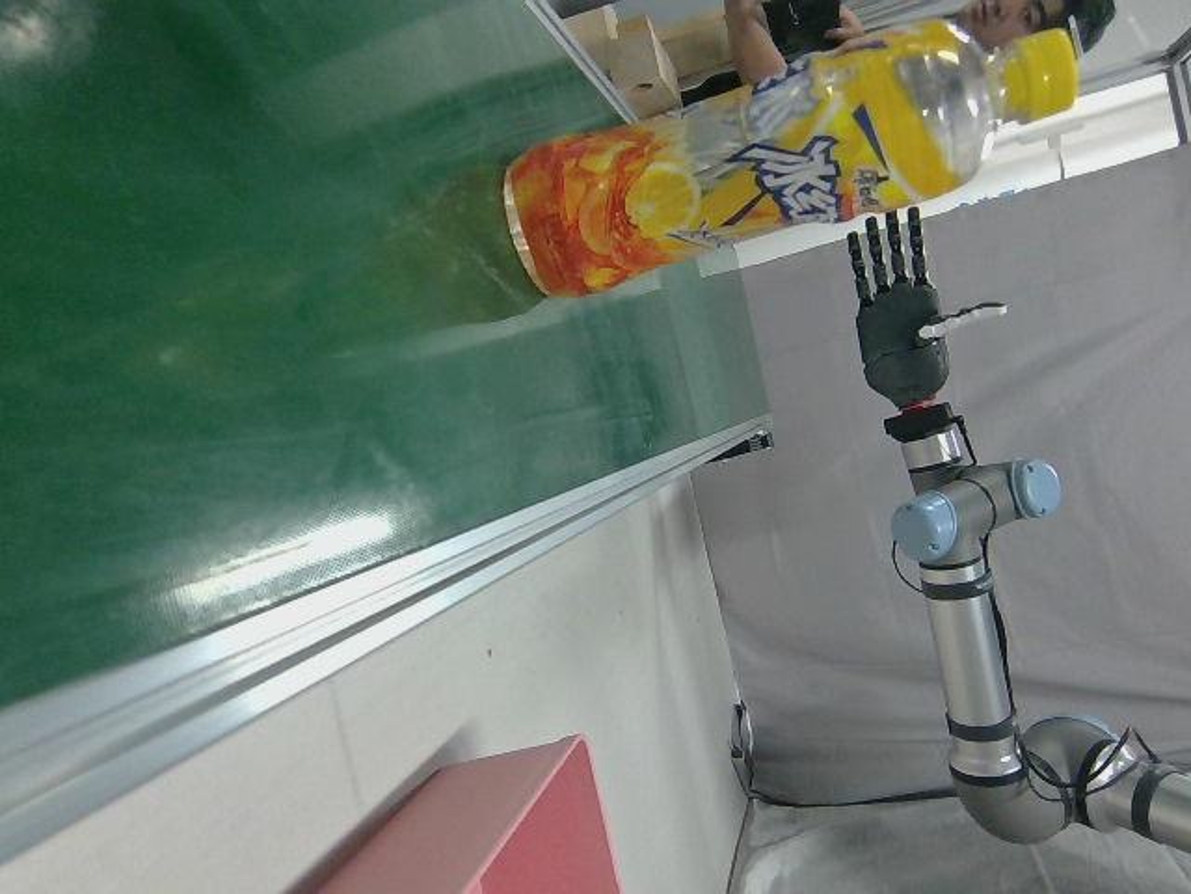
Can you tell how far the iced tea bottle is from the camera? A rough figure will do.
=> Roughly 0.30m
